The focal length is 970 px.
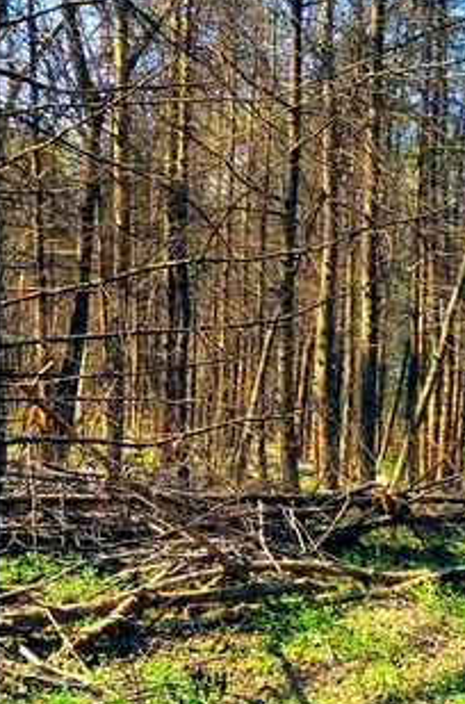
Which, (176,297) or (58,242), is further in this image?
(176,297)

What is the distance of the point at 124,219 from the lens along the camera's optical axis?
1155cm

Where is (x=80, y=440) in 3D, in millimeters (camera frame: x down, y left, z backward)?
(334, 569, -3587)

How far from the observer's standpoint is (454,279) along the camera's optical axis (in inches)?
659

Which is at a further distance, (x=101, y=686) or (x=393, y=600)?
(x=393, y=600)

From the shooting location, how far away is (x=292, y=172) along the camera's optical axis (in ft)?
34.7

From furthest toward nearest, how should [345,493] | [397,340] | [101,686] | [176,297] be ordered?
[397,340], [176,297], [345,493], [101,686]

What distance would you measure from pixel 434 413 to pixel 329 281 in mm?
11267

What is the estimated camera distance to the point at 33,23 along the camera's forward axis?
3.95 metres

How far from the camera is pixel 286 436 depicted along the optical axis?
1153 cm

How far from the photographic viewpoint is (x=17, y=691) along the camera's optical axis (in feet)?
20.6

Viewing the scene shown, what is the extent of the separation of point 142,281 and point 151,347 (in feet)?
3.30

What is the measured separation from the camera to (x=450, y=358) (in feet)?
68.4

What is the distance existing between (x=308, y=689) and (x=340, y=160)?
7.98 m

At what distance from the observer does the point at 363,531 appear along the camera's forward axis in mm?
10089

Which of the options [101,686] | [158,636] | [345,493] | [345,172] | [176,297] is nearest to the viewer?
[101,686]

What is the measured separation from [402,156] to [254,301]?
151 inches

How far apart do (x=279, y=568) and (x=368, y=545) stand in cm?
221

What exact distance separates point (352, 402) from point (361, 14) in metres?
9.61

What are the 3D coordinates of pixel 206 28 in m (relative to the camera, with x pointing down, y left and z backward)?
(-3.52, 0.29, -10.57)

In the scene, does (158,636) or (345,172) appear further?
(345,172)

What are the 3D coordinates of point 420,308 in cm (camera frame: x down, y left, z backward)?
(-82, -355, -1864)

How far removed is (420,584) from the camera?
9.10 metres
